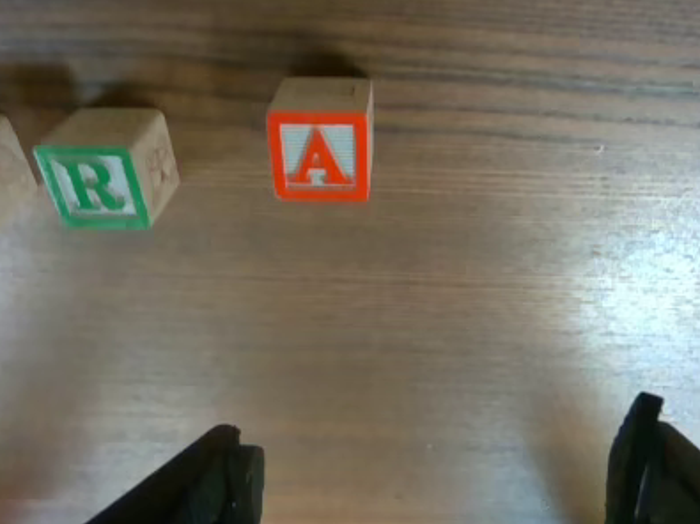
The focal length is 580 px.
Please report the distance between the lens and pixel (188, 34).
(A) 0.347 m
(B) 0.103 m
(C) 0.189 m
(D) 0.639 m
(C)
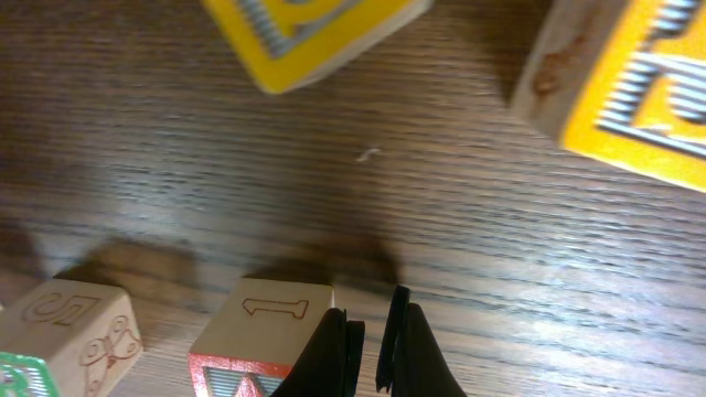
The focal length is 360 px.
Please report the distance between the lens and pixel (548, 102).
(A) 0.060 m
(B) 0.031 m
(A)
